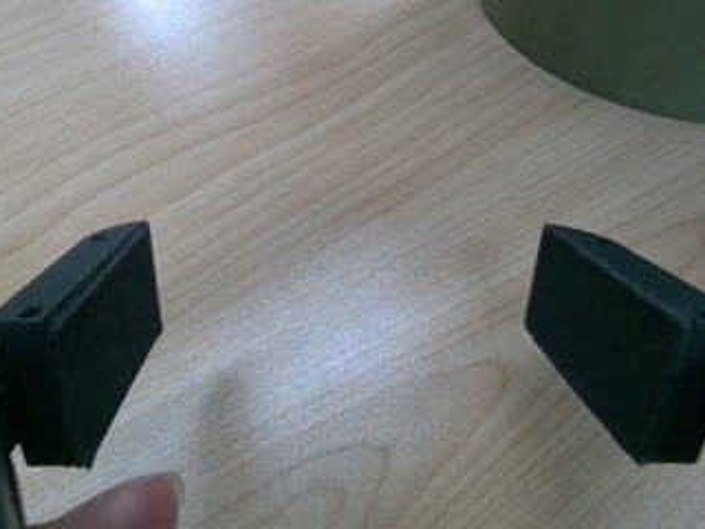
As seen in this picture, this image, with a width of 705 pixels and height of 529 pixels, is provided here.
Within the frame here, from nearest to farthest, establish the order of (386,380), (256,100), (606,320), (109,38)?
(606,320) → (386,380) → (256,100) → (109,38)

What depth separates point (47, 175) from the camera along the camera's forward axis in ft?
0.52

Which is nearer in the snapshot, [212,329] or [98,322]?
[98,322]

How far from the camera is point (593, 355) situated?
8.7cm

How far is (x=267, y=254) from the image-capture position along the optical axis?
14.1 centimetres

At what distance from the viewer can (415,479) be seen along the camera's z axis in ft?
0.36

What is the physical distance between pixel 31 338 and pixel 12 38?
0.681 ft

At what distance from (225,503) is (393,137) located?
121mm

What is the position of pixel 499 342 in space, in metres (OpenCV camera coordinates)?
(0.038, 0.020, 0.127)

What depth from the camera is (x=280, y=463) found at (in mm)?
112

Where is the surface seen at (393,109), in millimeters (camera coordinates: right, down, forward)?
(14, -55, 172)

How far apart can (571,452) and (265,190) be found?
4.38 inches

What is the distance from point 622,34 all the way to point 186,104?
0.15 metres

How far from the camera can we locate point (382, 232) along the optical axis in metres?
0.14

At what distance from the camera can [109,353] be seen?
7.8 centimetres

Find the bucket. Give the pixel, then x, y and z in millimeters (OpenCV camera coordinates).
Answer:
(644, 56), at (90, -65, 155)

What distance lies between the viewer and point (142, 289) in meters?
0.09
